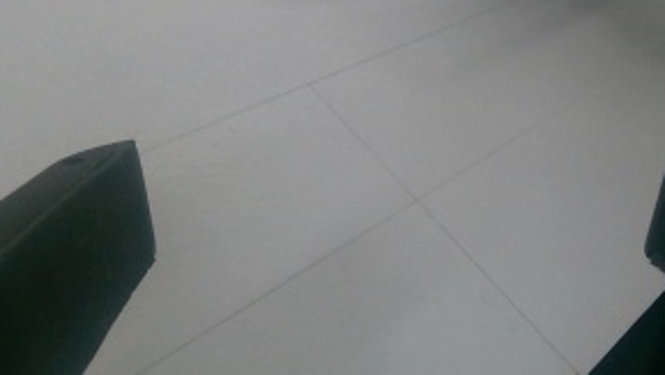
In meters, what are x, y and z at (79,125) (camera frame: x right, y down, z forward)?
(-0.119, -0.029, 0.244)

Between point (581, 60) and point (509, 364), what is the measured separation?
223 millimetres

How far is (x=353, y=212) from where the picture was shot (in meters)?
0.234

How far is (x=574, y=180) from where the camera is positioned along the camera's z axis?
26.3 centimetres

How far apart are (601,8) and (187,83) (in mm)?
308

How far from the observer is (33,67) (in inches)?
10.33

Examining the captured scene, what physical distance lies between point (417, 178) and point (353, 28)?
0.117 metres

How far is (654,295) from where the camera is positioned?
0.746 ft

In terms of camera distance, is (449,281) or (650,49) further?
(650,49)

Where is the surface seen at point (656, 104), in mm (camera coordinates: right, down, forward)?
(211, -54, 310)

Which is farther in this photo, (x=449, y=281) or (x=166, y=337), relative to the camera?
(x=449, y=281)

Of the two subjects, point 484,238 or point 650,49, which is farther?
point 650,49

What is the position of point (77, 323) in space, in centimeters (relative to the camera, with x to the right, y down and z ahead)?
(-3.5, 1.9, 7.0)

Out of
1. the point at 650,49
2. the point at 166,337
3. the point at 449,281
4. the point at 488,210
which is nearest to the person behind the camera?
the point at 166,337

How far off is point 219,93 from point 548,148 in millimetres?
183

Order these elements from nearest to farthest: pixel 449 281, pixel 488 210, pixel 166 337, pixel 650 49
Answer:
pixel 166 337 < pixel 449 281 < pixel 488 210 < pixel 650 49

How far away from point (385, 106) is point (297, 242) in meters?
0.100

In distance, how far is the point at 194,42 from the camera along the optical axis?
289 millimetres

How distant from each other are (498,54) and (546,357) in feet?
0.644

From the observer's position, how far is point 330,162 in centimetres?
25.0

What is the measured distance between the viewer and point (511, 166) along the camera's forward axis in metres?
0.263

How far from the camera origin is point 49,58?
0.877 ft

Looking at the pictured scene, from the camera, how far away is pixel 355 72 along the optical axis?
0.290m
